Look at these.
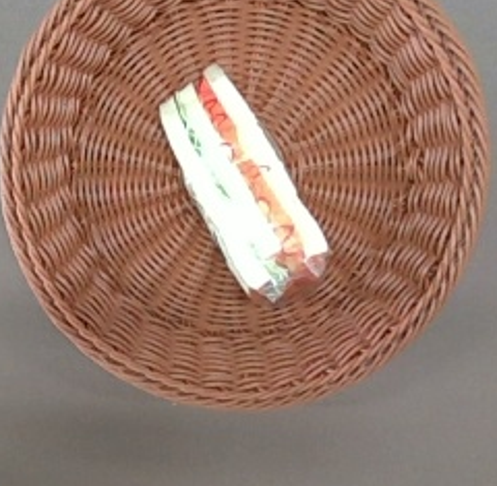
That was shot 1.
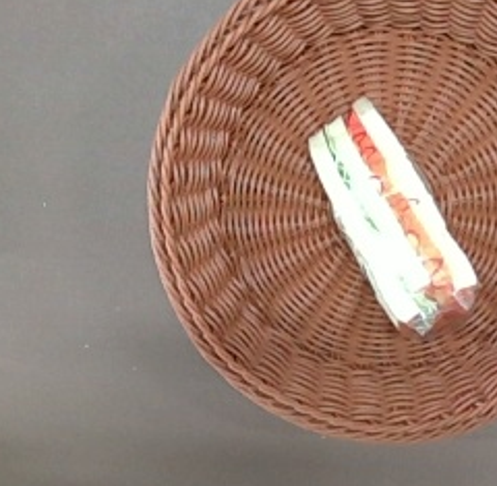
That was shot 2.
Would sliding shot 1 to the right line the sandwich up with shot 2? yes
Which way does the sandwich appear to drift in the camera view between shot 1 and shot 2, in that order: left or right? right
